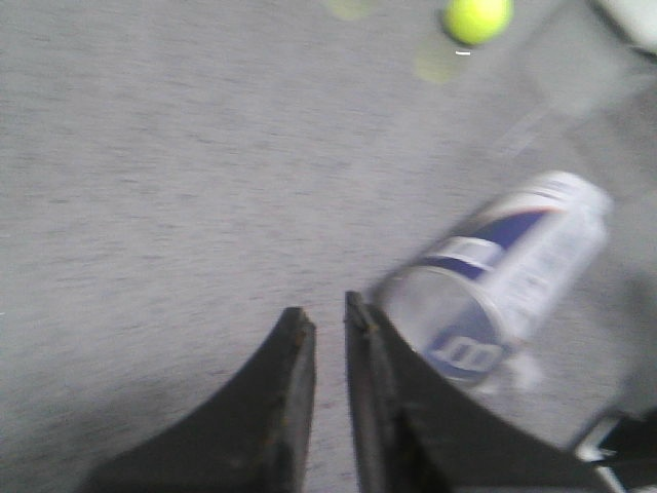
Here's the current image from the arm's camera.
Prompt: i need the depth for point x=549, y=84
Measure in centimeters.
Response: approximately 59.3 centimeters

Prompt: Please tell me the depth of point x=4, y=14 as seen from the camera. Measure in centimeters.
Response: approximately 30.0 centimeters

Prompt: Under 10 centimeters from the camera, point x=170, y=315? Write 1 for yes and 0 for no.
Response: 0

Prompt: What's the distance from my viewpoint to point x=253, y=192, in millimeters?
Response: approximately 310 millimeters

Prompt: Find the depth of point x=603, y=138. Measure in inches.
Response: approximately 22.9 inches

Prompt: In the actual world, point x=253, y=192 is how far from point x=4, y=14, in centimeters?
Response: approximately 17.9 centimeters

